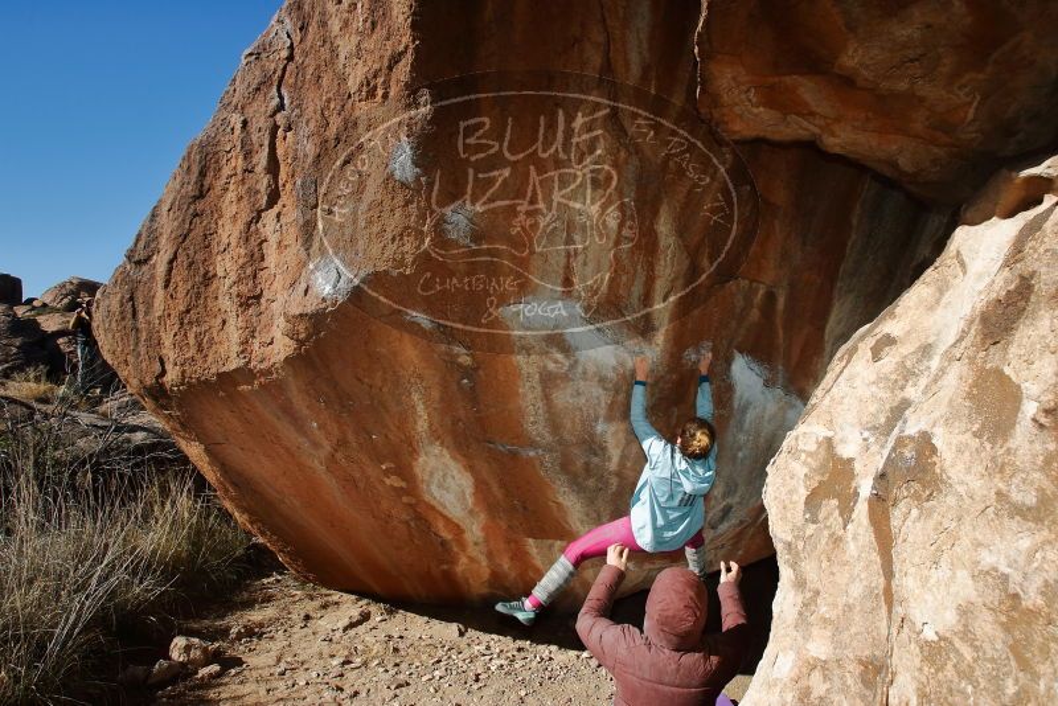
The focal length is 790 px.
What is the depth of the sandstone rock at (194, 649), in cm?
314.8
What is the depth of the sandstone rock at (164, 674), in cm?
300.6
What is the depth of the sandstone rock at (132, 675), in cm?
301.0
